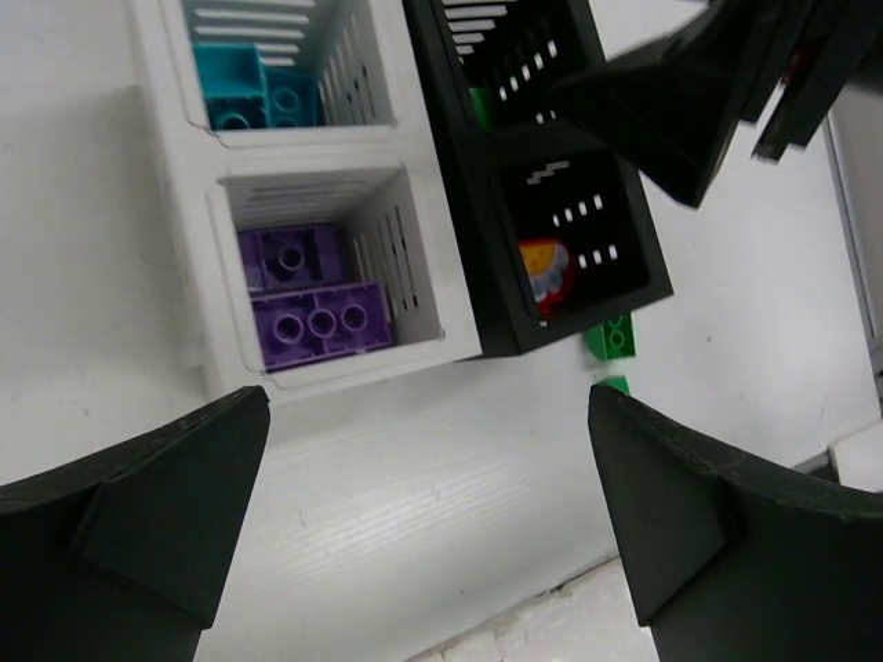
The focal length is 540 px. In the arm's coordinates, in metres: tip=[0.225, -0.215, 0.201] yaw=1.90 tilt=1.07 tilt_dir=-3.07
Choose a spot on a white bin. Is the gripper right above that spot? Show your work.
White bin: pixel (375, 151)
Going straight down, the gripper lands at: (301, 402)
Error right in the image: about 0.004 m
Error up in the image: about 0.100 m
Image right, in the arm's axes = (cos(yaw), sin(yaw)) = (cos(1.90), sin(1.90)) = (-0.323, 0.946)
Image up, in the arm's axes = (-sin(yaw), cos(yaw)) = (-0.946, -0.323)
Move = error right * image right + error up * image up = 0.004 * (-0.323, 0.946) + 0.100 * (-0.946, -0.323) = (-0.096, -0.029) m
New position = tip + move = (0.225, -0.215) + (-0.096, -0.029) = (0.129, -0.244) m
Distance to move = sqrt((-0.096)^2 + (-0.029)^2) = 0.100 m
Lined up (within 0.02 m)? 0.100 >= 0.02, so no
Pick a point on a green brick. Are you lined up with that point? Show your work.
Green brick: pixel (609, 341)
Going straight down, the gripper lands at: (301, 402)
Error right in the image: about 0.224 m
Error up in the image: about 0.045 m
Image right, in the arm's axes = (cos(yaw), sin(yaw)) = (cos(1.90), sin(1.90)) = (-0.323, 0.946)
Image up, in the arm's axes = (-sin(yaw), cos(yaw)) = (-0.946, -0.323)
Move = error right * image right + error up * image up = 0.224 * (-0.323, 0.946) + 0.045 * (-0.946, -0.323) = (-0.115, 0.197) m
New position = tip + move = (0.225, -0.215) + (-0.115, 0.197) = (0.110, -0.018) m
Distance to move = sqrt((-0.115)^2 + 0.197^2) = 0.228 m
Lined up (within 0.02 m)? 0.228 >= 0.02, so no
